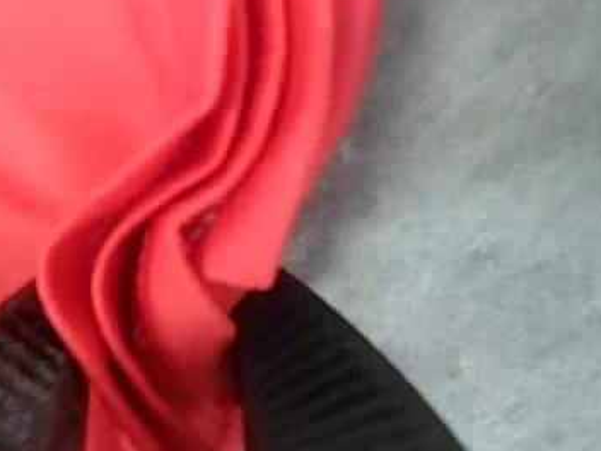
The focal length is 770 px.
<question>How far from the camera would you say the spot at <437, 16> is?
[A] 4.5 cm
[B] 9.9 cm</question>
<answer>B</answer>
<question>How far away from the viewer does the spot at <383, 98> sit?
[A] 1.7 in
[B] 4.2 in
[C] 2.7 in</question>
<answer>B</answer>
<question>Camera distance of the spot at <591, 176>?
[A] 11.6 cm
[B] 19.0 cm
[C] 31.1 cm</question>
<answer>A</answer>
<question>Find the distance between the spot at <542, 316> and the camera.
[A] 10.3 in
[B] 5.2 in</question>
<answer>B</answer>
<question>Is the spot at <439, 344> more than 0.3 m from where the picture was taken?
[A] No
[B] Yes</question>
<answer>A</answer>
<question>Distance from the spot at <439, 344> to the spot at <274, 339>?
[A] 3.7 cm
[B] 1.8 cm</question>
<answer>A</answer>
